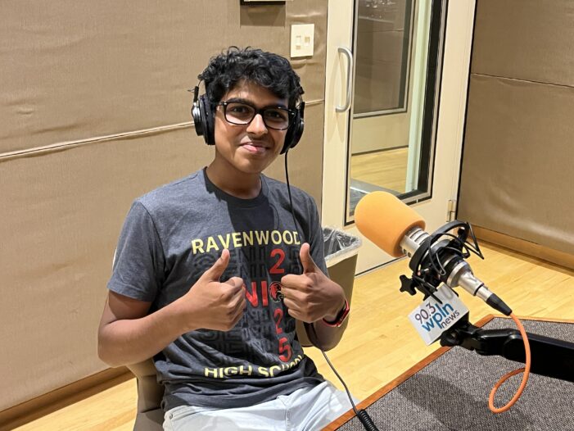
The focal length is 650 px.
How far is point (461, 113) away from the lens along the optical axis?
370 cm

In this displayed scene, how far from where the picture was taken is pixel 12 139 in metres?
1.97

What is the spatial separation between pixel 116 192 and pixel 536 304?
203cm

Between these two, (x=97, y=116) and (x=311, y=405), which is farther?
(x=97, y=116)

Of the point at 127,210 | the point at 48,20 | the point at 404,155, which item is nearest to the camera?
the point at 48,20

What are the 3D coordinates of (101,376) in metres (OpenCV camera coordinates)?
(-0.69, 0.60, 2.45)

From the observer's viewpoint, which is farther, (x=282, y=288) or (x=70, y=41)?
(x=70, y=41)

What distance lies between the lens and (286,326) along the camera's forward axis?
134 cm

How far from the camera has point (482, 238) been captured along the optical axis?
3.89 metres

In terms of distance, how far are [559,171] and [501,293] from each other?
745mm

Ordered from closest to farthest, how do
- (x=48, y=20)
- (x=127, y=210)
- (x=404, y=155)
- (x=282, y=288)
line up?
(x=282, y=288) < (x=48, y=20) < (x=127, y=210) < (x=404, y=155)

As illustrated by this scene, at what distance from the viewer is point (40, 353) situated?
2.22 metres

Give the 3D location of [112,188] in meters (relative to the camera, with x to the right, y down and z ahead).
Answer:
(-0.60, -0.09, 2.24)

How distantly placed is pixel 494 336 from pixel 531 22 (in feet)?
9.48

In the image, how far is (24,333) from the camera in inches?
84.9

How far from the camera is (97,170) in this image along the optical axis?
86.3 inches

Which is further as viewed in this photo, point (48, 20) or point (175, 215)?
point (48, 20)

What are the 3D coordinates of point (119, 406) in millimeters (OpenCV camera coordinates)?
(-597, 680, 2322)

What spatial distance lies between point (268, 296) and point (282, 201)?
21 centimetres

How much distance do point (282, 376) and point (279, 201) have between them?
1.17 feet

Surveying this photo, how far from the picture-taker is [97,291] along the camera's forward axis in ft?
7.57

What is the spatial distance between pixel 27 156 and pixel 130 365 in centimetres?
100

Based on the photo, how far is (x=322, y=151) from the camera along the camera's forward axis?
2932 mm
